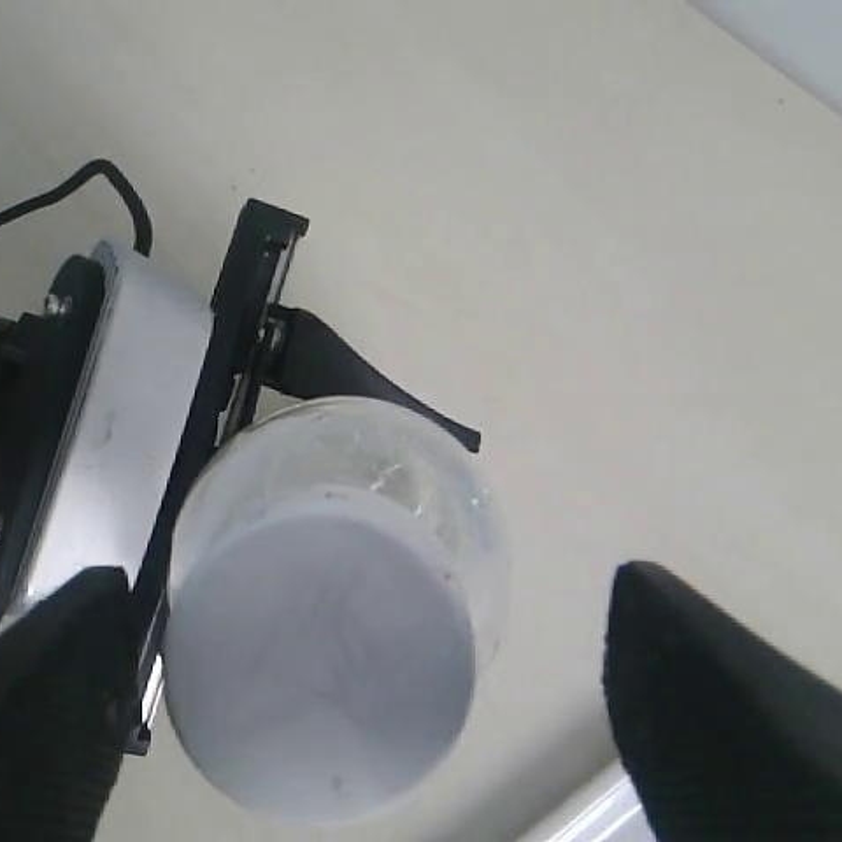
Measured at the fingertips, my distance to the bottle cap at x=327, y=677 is 0.6 inches.
